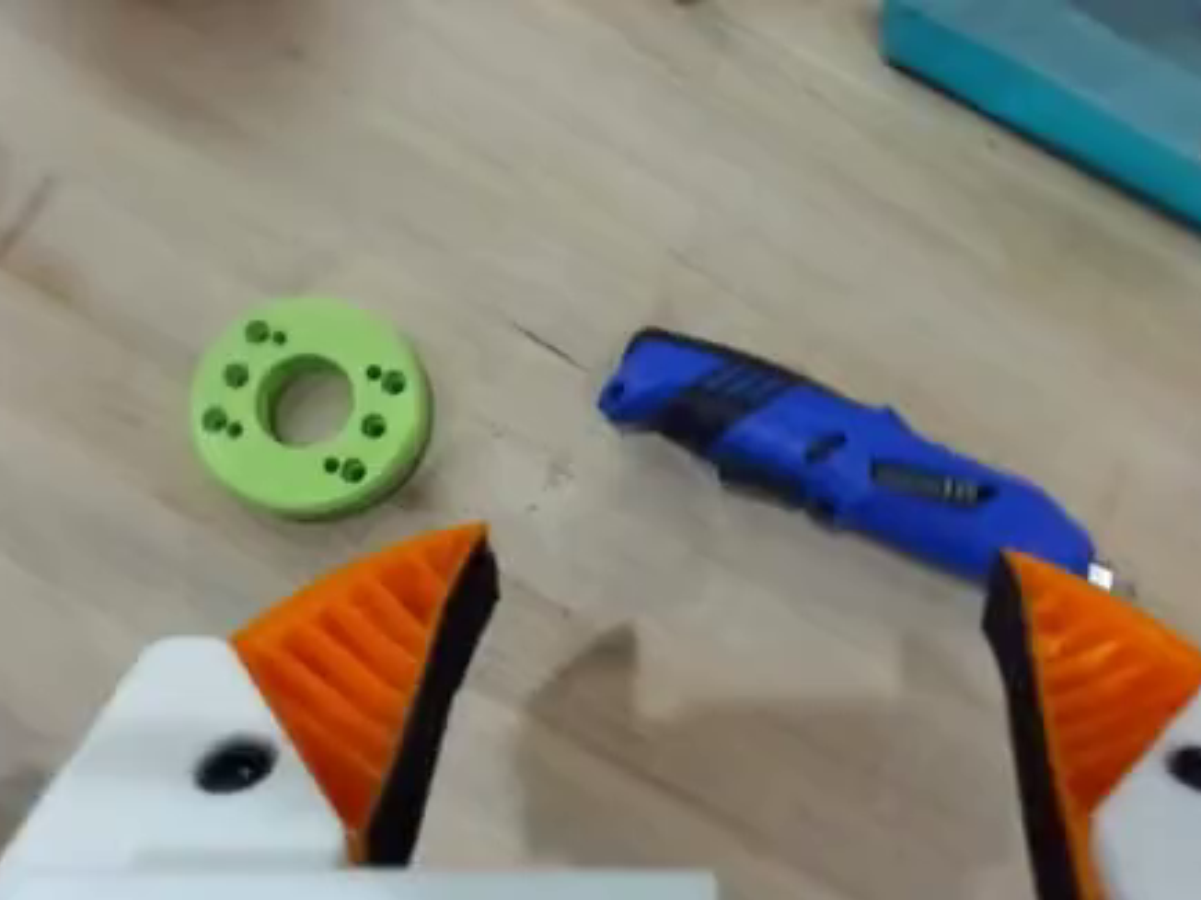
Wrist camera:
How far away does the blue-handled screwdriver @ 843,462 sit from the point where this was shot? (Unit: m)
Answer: Looks like 0.388 meters.
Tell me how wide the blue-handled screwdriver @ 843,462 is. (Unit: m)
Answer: About 0.051 meters.
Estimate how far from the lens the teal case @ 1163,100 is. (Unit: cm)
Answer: The teal case @ 1163,100 sits about 43.7 centimeters away.
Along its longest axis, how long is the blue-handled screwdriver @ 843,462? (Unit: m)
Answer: Roughly 0.206 meters.
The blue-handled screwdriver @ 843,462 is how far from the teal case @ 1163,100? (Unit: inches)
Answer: Around 8.7 inches.
